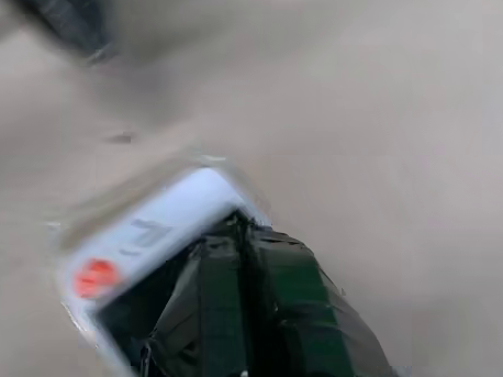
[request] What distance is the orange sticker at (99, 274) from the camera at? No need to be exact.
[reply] about 5 inches
